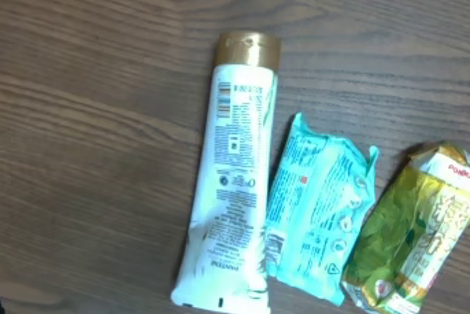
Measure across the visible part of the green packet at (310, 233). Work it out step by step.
Actual size ≈ 12.0 cm
Edges: (293, 286), (341, 139)
Apparent size = √((341 - 293)² + (286 - 139)²) = 155 px
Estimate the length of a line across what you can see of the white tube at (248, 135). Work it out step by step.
Actual size ≈ 21.0 cm
Edges: (219, 311), (265, 35)
Apparent size = √((265 - 219)² + (311 - 35)²) = 280 px
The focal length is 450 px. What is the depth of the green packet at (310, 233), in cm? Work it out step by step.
Distance = focal length × actual size / apparent size = 450 × 12.0 / 155 = 34.8 cm
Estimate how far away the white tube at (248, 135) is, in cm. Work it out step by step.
Distance = focal length × actual size / apparent size = 450 × 21.0 / 280 = 33.8 cm
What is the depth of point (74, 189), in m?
0.365
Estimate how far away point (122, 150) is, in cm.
36.5
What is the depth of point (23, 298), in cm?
36.6
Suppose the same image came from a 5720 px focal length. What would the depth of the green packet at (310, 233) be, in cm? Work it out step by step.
Distance = focal length × actual size / apparent size = 5720 × 12.0 / 155 = 442.8 cm
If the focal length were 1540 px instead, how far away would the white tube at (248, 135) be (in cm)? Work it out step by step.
Distance = focal length × actual size / apparent size = 1540 × 21.0 / 280 = 115.5 cm
